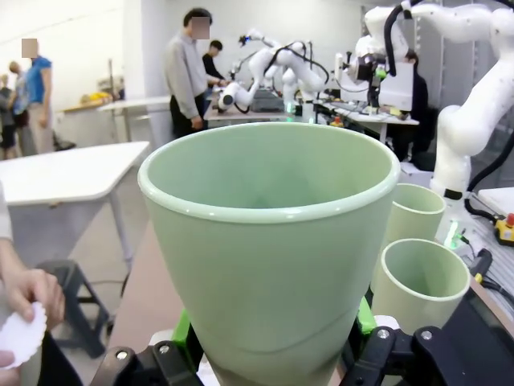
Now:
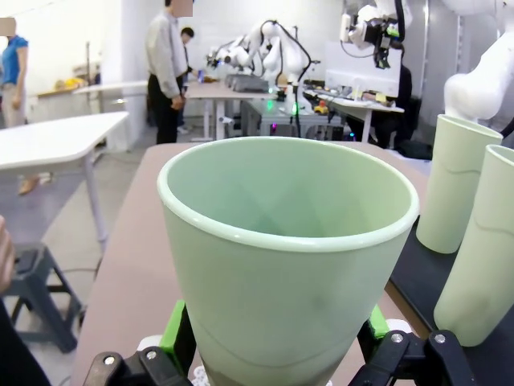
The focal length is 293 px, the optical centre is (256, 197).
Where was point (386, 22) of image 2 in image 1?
[376, 61]
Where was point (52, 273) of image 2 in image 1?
[82, 287]
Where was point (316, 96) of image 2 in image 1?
[333, 110]
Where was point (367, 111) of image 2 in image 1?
[382, 125]
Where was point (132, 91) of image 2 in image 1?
[156, 107]
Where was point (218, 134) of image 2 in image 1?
hidden
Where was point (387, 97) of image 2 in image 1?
[401, 111]
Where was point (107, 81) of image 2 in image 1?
[131, 97]
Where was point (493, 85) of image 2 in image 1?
[480, 121]
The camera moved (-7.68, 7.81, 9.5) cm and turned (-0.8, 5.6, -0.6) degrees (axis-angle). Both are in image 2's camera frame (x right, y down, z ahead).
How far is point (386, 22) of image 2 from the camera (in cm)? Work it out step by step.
In image 1: (376, 61)
Lens distortion: too large to triangulate
Estimated depth ≈ 59.4 cm
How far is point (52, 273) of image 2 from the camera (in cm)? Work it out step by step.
In image 1: (82, 287)
Lens distortion: too large to triangulate
Estimated depth ≈ 126.4 cm
